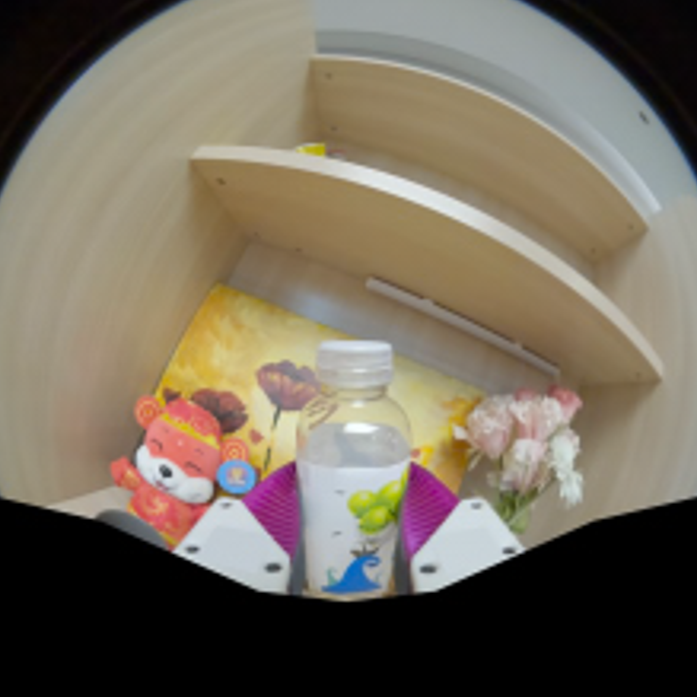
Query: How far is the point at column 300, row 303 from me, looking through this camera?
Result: Around 467 mm.
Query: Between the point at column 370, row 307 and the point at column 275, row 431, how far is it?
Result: Around 252 mm.
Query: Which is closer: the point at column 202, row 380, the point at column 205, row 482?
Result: The point at column 205, row 482.
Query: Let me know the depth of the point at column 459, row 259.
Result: Around 277 mm.
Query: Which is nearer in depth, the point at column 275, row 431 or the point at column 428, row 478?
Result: The point at column 428, row 478.
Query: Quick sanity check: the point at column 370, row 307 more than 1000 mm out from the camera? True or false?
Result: False.
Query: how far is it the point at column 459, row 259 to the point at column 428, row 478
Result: Around 239 mm.
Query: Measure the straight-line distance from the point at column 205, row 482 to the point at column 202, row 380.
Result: Around 168 mm.
